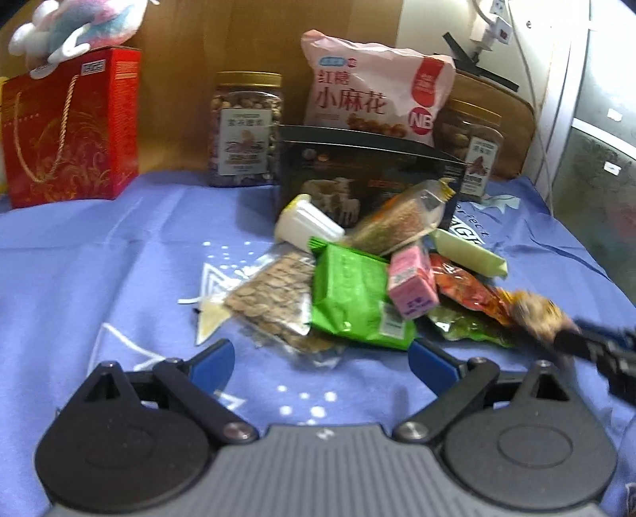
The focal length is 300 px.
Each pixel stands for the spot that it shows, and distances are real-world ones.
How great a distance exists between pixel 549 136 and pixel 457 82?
0.298 meters

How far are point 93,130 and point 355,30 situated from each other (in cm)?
40.5

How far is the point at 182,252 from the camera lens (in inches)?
8.65

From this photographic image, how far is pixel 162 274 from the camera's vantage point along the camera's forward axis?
0.194 meters

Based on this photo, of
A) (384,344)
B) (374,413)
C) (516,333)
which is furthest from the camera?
(516,333)

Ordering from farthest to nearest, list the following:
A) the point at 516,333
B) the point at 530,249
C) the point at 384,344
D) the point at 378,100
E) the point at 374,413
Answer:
the point at 378,100 → the point at 530,249 → the point at 516,333 → the point at 384,344 → the point at 374,413

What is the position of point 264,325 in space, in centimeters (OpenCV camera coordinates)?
(-3.7, 3.1, 17.3)

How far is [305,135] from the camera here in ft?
1.162

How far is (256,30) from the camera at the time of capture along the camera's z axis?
0.322 metres

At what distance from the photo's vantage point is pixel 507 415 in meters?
0.057

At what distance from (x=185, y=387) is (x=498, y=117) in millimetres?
541

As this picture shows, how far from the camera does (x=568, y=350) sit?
0.145 m

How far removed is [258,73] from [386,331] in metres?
0.334

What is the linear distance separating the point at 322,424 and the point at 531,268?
0.308 meters

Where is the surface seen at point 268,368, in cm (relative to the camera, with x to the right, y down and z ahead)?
(-3.1, 5.1, 15.3)

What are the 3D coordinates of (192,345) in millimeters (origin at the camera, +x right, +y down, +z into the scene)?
(-77, 42, 156)

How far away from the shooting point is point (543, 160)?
0.527 m

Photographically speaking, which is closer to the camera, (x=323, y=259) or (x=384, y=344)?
(x=384, y=344)

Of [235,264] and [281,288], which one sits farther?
[235,264]

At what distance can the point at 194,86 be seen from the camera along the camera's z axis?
353mm

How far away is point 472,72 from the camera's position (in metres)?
0.420

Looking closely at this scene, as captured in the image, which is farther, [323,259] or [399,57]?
[399,57]

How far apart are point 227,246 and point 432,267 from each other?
0.551 feet
